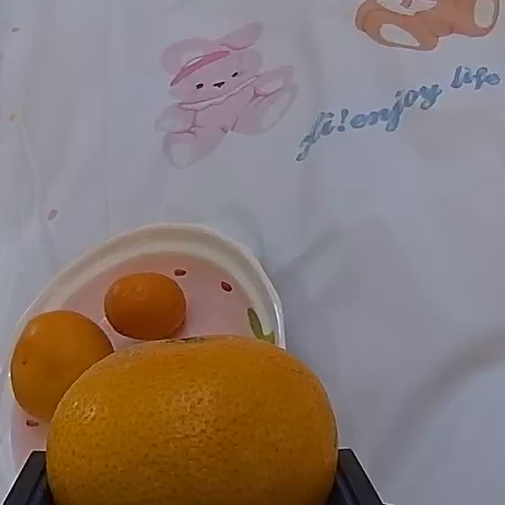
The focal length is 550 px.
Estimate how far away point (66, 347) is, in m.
0.283
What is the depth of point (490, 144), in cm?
23.4
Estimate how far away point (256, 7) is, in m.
0.391
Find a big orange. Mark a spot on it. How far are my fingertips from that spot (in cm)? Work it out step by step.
Where the fingertips would meet: pixel (196, 473), depth ≈ 12.9 cm
Big orange: pixel (192, 457), depth ≈ 9.4 cm
Forward = object depth − fingertip depth = 9.4 − 12.9 = -3.5 cm
Right of the fingertips ≈ -0.1 cm
Down from the fingertips ≈ -1.3 cm
Total distance = √(forward² + right² + down²) = √((-3.5)² + (-0.1)² + (-1.3)²) = 3.7 cm
